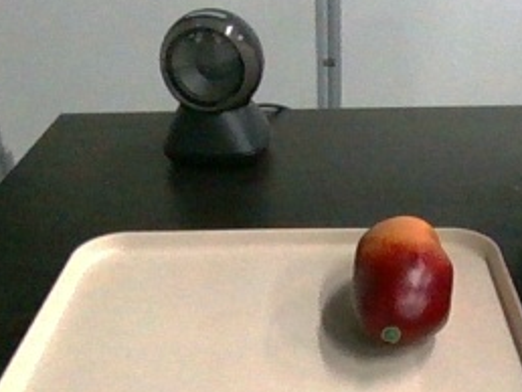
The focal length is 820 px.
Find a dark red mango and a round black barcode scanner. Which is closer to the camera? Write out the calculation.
Dark red mango: at (405, 279), depth ≈ 46.5 cm
Round black barcode scanner: at (213, 81), depth ≈ 72.8 cm
Compare the depths: 46.5 < 72.8
Closer to the camera: dark red mango
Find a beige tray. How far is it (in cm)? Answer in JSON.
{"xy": [191, 348], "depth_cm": 50.0}
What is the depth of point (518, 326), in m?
0.495
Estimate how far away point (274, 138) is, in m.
0.807
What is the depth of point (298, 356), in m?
0.488
